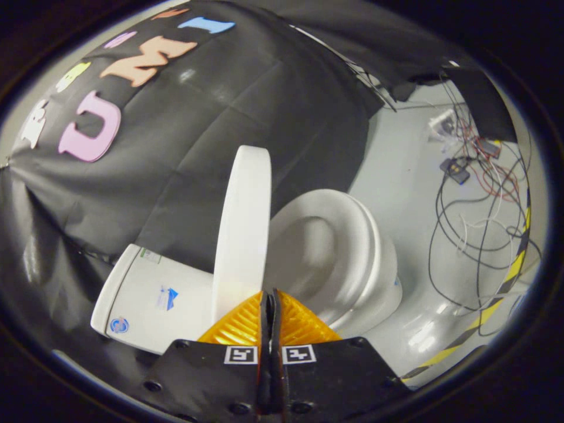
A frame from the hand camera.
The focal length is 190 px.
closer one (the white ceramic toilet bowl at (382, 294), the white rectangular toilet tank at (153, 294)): white ceramic toilet bowl
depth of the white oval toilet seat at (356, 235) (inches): 9.5
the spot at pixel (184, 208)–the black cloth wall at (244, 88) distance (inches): 21.7
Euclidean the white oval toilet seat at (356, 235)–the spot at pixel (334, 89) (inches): 33.5
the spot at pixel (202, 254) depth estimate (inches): 27.5
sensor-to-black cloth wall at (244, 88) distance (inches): 21.9
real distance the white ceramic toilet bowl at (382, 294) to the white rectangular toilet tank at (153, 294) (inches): 17.5
